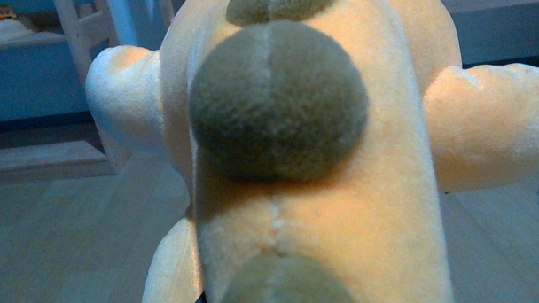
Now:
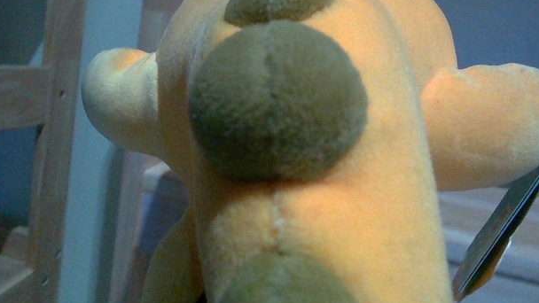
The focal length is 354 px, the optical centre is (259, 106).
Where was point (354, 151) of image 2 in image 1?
moved
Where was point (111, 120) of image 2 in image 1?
moved
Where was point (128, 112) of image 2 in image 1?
moved
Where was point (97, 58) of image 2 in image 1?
moved
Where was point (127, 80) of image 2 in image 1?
moved
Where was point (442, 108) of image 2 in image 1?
moved
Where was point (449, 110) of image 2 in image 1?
moved
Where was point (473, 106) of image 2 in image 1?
moved
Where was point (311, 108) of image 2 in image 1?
moved
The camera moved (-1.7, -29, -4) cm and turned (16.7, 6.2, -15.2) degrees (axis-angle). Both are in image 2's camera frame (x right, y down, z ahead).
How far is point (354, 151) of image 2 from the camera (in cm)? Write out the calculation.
Match in image 1: it moved, so can't triangulate
Estimated depth ≈ 6.0 cm
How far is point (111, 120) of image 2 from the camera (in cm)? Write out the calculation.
Match in image 1: it moved, so can't triangulate
Estimated depth ≈ 13.4 cm
